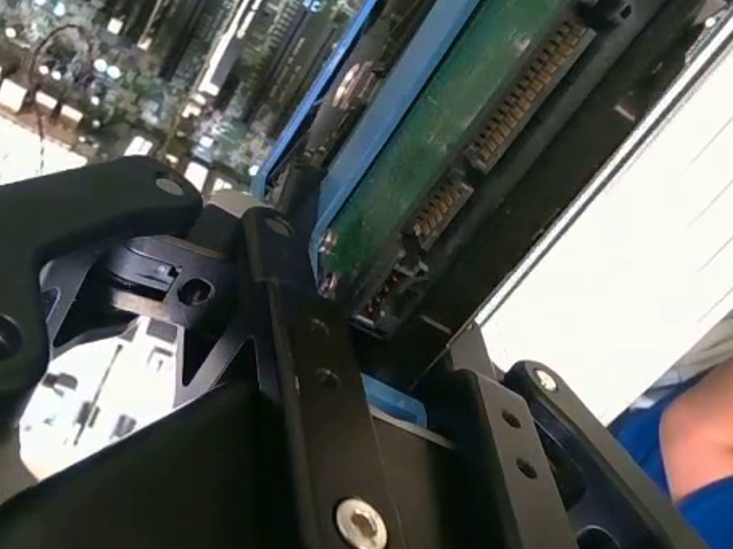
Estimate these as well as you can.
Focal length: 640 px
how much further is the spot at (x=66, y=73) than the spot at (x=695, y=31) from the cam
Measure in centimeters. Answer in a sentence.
Depth difference is 31.9 centimetres.
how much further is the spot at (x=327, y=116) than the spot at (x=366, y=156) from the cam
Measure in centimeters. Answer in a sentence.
Depth difference is 4.0 centimetres.
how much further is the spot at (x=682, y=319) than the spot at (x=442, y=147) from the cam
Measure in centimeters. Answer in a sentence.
Depth difference is 50.0 centimetres.
